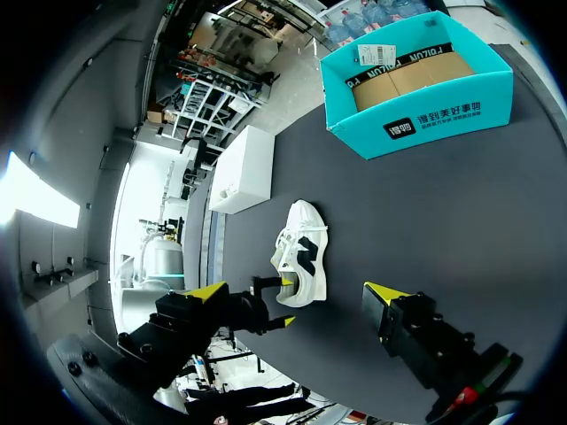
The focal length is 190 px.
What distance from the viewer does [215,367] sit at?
3.10 meters

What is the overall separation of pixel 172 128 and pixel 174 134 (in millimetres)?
207

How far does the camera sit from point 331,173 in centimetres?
50.9

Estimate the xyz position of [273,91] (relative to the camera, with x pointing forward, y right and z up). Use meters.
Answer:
(2.831, -0.431, 2.324)

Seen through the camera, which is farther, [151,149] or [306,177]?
[151,149]

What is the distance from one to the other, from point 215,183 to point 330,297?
0.81m

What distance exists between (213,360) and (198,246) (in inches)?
50.39

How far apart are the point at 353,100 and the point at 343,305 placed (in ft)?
1.85

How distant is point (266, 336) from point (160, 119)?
5183 millimetres

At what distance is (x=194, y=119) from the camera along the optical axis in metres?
3.25

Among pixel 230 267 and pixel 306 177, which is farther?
pixel 230 267

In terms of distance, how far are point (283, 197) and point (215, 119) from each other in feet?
14.14

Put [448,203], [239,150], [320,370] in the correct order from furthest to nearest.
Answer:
[239,150], [320,370], [448,203]

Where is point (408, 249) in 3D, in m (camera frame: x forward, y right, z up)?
(0.323, 0.226, -0.063)

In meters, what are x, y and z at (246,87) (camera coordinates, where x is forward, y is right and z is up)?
(2.672, -0.905, 2.369)

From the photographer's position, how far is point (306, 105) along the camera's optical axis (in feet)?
6.61

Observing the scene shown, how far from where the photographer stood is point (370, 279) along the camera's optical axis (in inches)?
14.71

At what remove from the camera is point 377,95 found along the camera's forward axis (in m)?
0.41

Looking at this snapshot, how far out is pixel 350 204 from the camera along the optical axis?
17.66 inches

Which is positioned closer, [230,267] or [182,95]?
[230,267]

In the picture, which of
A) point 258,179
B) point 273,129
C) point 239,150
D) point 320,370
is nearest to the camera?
point 320,370

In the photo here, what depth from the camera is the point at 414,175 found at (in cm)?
33.2

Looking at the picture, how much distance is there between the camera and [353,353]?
35.4cm
